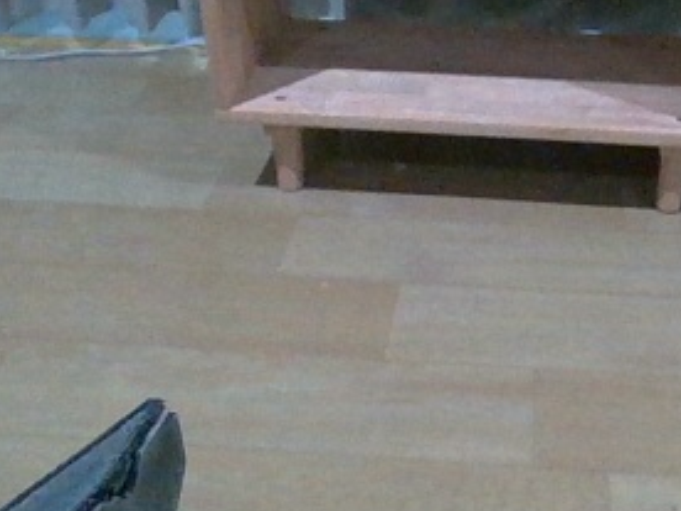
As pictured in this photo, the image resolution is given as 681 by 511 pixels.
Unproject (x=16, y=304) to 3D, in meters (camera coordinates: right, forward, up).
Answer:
(-0.320, 1.040, -0.049)

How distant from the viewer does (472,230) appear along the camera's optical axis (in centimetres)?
111.1

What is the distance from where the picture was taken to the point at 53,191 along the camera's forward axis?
1229 mm

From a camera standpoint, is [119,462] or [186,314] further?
[186,314]

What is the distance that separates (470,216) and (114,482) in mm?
1064

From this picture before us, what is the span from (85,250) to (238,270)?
175 millimetres

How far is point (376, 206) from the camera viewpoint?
116.8cm

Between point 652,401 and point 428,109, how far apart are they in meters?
0.461

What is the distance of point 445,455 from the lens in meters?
0.834

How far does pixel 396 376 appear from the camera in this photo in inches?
36.09

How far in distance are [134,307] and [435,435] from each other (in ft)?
1.148

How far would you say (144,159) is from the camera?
1.287 meters

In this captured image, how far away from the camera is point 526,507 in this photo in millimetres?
778

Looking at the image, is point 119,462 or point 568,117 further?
point 568,117

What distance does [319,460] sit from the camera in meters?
0.841

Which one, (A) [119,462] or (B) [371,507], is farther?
(B) [371,507]

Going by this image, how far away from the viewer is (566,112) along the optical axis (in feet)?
3.749

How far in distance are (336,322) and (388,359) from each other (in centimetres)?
7.7

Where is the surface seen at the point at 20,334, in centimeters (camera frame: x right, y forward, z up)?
(-30.3, 100.0, -7.6)

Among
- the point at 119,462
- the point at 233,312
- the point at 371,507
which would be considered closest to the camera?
the point at 119,462

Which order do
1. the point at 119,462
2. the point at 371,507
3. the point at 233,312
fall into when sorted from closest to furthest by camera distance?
the point at 119,462 → the point at 371,507 → the point at 233,312

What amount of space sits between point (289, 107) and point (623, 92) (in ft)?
1.333

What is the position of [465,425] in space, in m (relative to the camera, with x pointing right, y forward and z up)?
(0.110, 0.859, -0.149)
